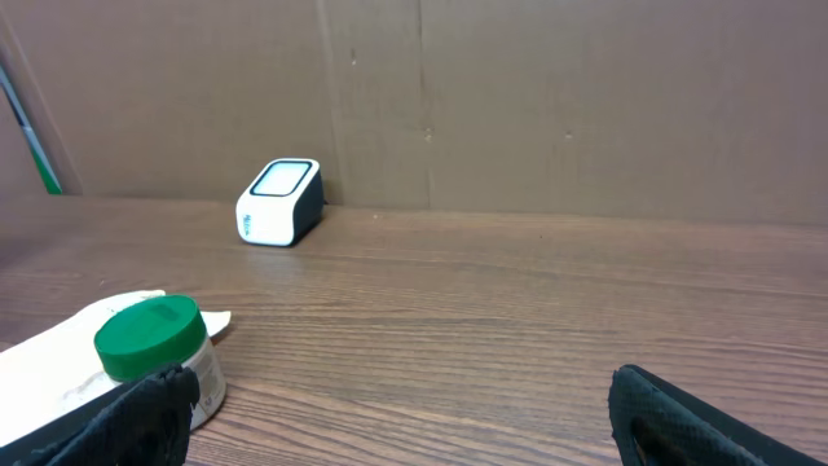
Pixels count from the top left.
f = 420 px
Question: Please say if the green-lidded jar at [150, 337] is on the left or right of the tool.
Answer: left

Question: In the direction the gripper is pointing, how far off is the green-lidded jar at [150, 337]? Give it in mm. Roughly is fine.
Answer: 151

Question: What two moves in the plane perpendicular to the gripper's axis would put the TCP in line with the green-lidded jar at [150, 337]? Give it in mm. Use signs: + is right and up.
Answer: -174, -109

